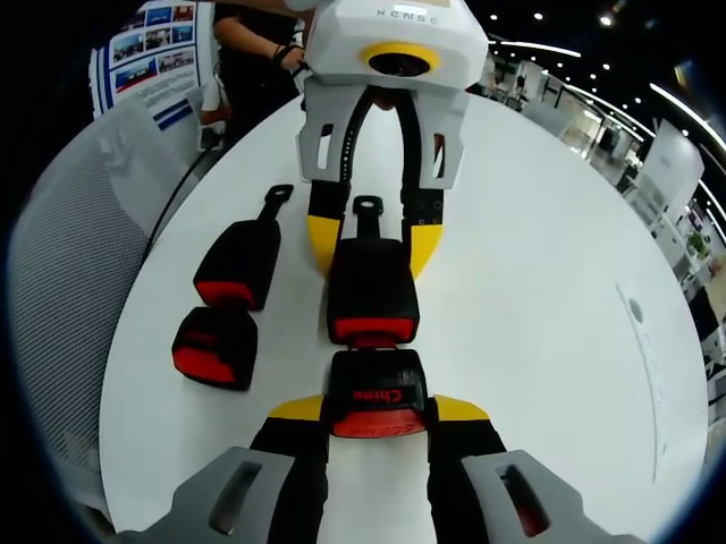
Estimate how far pixel (459, 235) lies from pixel (499, 355) in the physical scene.
4.7 inches
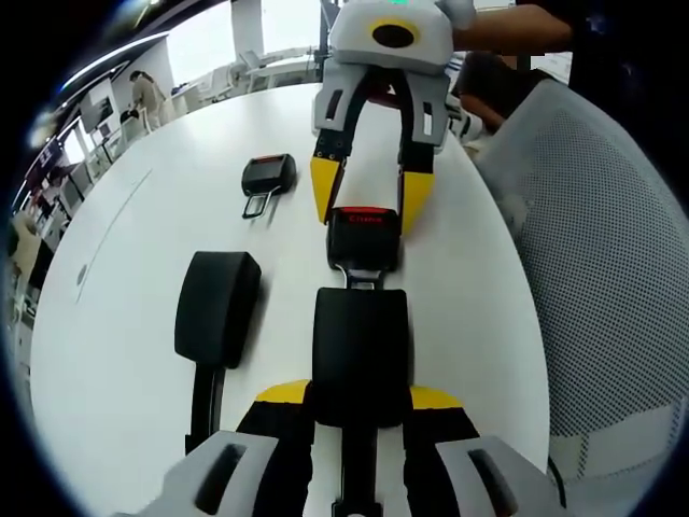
Estimate how far pixel (198, 295) lies from pixel (395, 456) in the physical scene.
6.2 inches
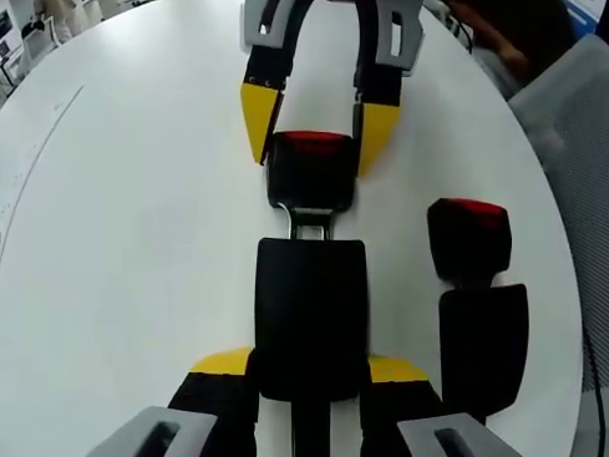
Estimate how far pixel (450, 177) lies from pixel (160, 289) in the physical scene.
8.4 inches
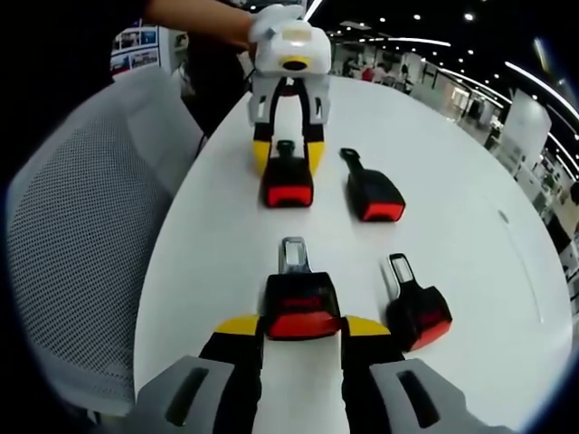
Estimate how far pixel (292, 256) lies from pixel (317, 218) in the physical scene.
2.2 inches
